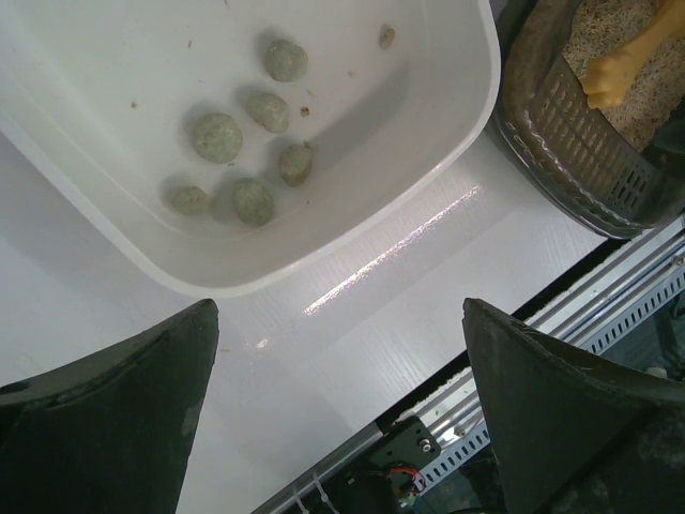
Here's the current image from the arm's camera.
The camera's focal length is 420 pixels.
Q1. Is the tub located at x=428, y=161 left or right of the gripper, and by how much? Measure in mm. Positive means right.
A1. +62

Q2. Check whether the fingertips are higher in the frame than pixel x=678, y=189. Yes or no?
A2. No.

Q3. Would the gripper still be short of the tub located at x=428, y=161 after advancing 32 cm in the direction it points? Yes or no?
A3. No.

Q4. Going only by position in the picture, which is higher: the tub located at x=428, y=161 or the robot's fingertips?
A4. The tub located at x=428, y=161.

